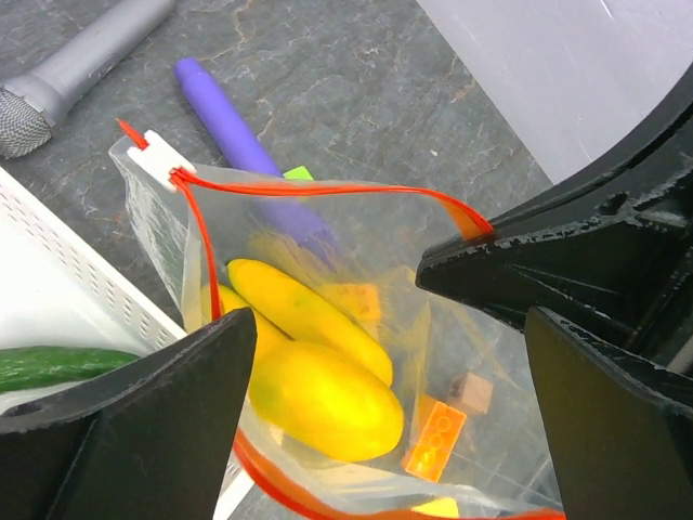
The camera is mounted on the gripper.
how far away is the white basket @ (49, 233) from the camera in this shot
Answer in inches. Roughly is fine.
roughly 12 inches
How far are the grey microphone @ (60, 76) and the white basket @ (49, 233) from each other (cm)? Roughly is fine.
roughly 14 centimetres
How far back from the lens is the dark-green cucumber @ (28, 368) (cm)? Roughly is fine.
roughly 31 centimetres
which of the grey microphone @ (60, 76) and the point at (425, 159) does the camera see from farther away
the point at (425, 159)
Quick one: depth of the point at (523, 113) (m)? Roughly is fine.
roughly 0.63 metres
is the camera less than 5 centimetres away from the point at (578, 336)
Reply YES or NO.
NO
